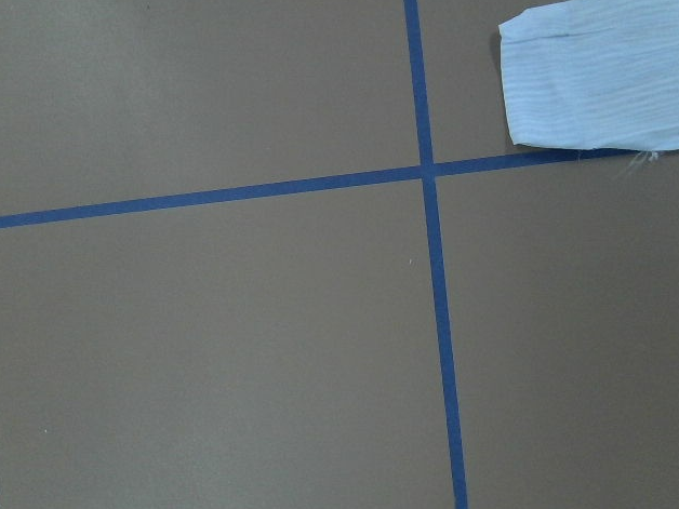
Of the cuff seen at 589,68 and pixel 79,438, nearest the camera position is the cuff seen at 589,68.
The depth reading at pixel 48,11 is 41.5 cm.
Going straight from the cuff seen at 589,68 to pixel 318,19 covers 20.3 cm.
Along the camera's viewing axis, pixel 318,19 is 38.7 cm out.
